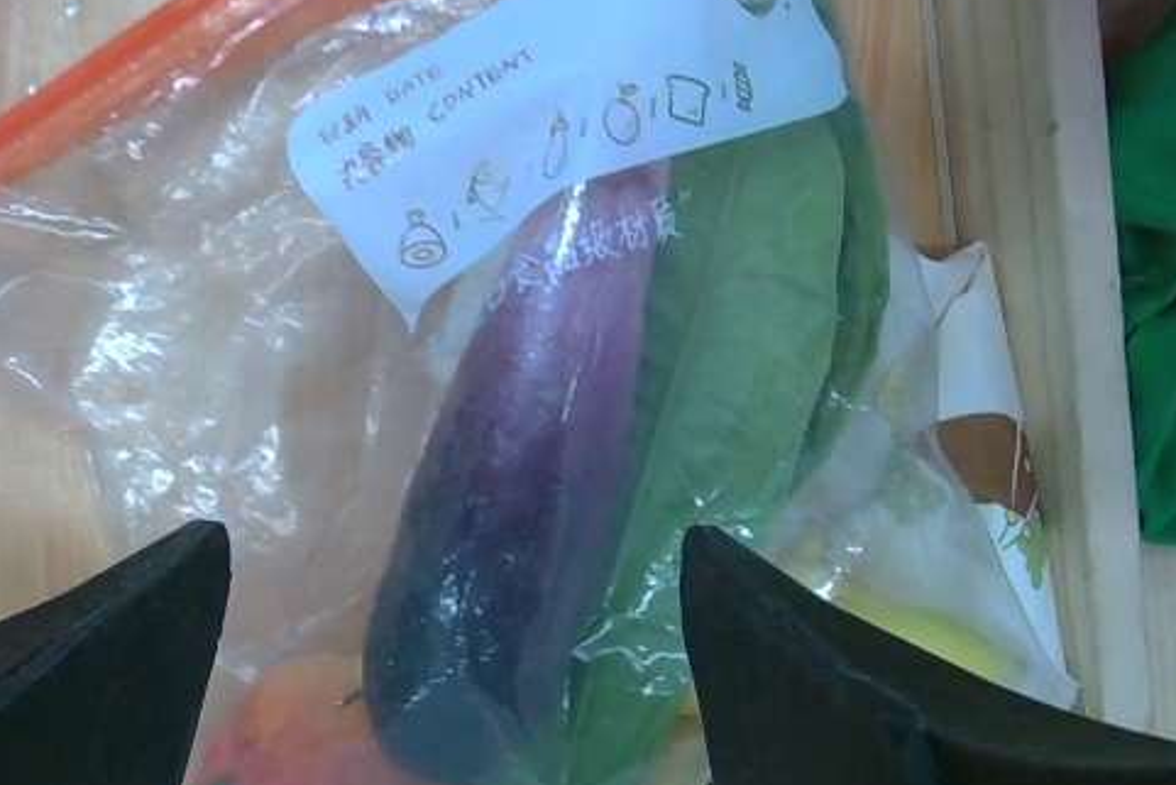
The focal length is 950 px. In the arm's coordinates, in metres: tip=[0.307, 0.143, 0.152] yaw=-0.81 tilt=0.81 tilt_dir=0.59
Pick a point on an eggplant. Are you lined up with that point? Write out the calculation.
Eggplant: at (517, 497)
Going straight down, the gripper lands at: (418, 499)
Gap right in the image: about 0.019 m
Gap up in the image: about 0.001 m
Image right, in the arm's axes = (cos(yaw), sin(yaw)) = (cos(-0.81), sin(-0.81)) = (0.689, -0.724)
Image up, in the arm's axes = (-sin(yaw), cos(yaw)) = (0.724, 0.689)
Move = gap right * image right + gap up * image up = 0.019 * (0.689, -0.724) + 0.001 * (0.724, 0.689) = (0.014, -0.013) m
Target = tip + move = (0.307, 0.143) + (0.014, -0.013) = (0.321, 0.130) m
Length of the move = sqrt(0.014^2 + (-0.013)^2) = 0.019 m
Lined up (within 0.02 m)? 0.019 < 0.02, so yes
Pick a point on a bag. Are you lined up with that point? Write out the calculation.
Bag: at (458, 257)
Going straight down, the gripper lands at: (418, 499)
Gap right in the image: about 0.009 m
Gap up in the image: about 0.050 m
Image right, in the arm's axes = (cos(yaw), sin(yaw)) = (cos(-0.81), sin(-0.81)) = (0.689, -0.724)
Image up, in the arm's axes = (-sin(yaw), cos(yaw)) = (0.724, 0.689)
Move = gap right * image right + gap up * image up = 0.009 * (0.689, -0.724) + 0.050 * (0.724, 0.689) = (0.042, 0.028) m
Target = tip + move = (0.307, 0.143) + (0.042, 0.028) = (0.349, 0.171) m
Length of the move = sqrt(0.042^2 + 0.028^2) = 0.050 m
Lined up (within 0.02 m)? 0.050 >= 0.02, so no
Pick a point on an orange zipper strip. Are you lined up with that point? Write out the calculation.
Orange zipper strip: at (191, 28)
Going straight down, the gripper lands at: (418, 499)
Gap right in the image: about -0.046 m
Gap up in the image: about 0.099 m
Image right, in the arm's axes = (cos(yaw), sin(yaw)) = (cos(-0.81), sin(-0.81)) = (0.689, -0.724)
Image up, in the arm's axes = (-sin(yaw), cos(yaw)) = (0.724, 0.689)
Move = gap right * image right + gap up * image up = -0.046 * (0.689, -0.724) + 0.099 * (0.724, 0.689) = (0.040, 0.102) m
Target = tip + move = (0.307, 0.143) + (0.040, 0.102) = (0.347, 0.245) m
Length of the move = sqrt(0.040^2 + 0.102^2) = 0.110 m
Lined up (within 0.02 m)? 0.110 >= 0.02, so no
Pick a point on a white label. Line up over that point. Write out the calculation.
White label: at (680, 40)
Going straight down, the gripper lands at: (418, 499)
Gap right in the image: about 0.054 m
Gap up in the image: about 0.095 m
Image right, in the arm's axes = (cos(yaw), sin(yaw)) = (cos(-0.81), sin(-0.81)) = (0.689, -0.724)
Image up, in the arm's axes = (-sin(yaw), cos(yaw)) = (0.724, 0.689)
Move = gap right * image right + gap up * image up = 0.054 * (0.689, -0.724) + 0.095 * (0.724, 0.689) = (0.106, 0.026) m
Target = tip + move = (0.307, 0.143) + (0.106, 0.026) = (0.413, 0.169) m
Length of the move = sqrt(0.106^2 + 0.026^2) = 0.109 m
Lined up before moving (within 0.02 m)? 0.109 >= 0.02, so no
